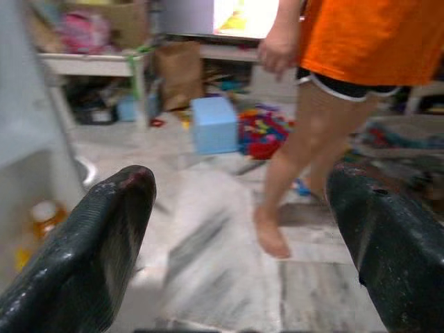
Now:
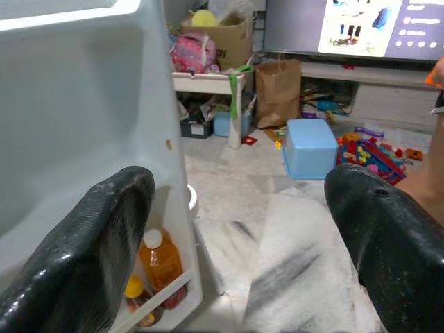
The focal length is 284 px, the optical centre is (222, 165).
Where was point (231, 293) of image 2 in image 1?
[149, 266]
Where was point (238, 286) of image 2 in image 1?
[156, 258]
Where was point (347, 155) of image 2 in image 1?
[247, 129]
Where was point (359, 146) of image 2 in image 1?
[258, 120]
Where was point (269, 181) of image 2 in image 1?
[179, 159]
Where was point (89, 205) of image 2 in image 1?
on the gripper
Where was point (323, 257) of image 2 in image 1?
[232, 219]
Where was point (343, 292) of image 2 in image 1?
[251, 245]
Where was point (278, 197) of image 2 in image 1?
[189, 172]
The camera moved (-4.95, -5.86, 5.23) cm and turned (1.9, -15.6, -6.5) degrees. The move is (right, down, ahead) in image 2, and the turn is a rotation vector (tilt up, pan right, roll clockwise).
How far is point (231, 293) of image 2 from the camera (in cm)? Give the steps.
In image 1: (149, 266)
Lens distortion: small
Corrected for the turn = (149, 266) rotated by (-1.9, 15.6, 6.5) degrees = (216, 268)
Disparity in y = 268 - 293 = -25 px
Pixels from centre = 268 - 165 = 103 px
Depth = (focal length * move down - pixels from centre * move ahead) / disparity = (284 * (-5.86) - 103 * 5.23) / (-25) = (-1664.24 - 538.69) / (-25) = -2202.93 / (-25) = 88.1 cm
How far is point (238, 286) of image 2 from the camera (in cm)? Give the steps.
In image 1: (156, 258)
Lens distortion: small
Corrected for the turn = (156, 258) rotated by (-1.9, 15.6, 6.5) degrees = (224, 262)
Disparity in y = 262 - 286 = -24 px
Pixels from centre = 262 - 165 = 97 px
Depth = (focal length * move down - pixels from centre * move ahead) / disparity = (284 * (-5.86) - 97 * 5.23) / (-24) = (-1664.24 - 507.31) / (-24) = -2171.55 / (-24) = 90.5 cm
